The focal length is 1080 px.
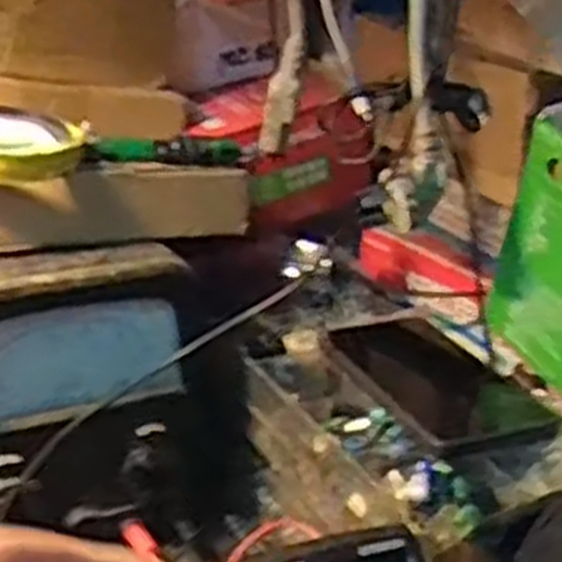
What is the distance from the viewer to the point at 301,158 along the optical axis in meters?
0.786

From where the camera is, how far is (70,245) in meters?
0.650

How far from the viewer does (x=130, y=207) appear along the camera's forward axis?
26.15 inches

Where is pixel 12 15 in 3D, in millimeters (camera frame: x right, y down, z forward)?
(-169, -168, 700)

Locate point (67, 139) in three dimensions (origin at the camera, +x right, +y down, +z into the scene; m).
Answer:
(-0.126, -0.084, 0.654)

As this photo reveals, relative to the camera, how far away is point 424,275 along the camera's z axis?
802 mm

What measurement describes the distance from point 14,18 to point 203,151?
0.495 ft

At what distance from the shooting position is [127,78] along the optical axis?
0.777m

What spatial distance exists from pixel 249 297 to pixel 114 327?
0.119 metres

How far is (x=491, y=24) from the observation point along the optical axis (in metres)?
0.771

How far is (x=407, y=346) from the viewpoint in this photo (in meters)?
0.863

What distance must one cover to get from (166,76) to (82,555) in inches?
21.72

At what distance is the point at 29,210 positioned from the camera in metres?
0.629

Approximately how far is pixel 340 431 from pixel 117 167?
0.210 m

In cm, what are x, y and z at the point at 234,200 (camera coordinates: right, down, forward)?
(-2.9, -5.1, 68.5)

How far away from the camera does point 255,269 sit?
723 mm
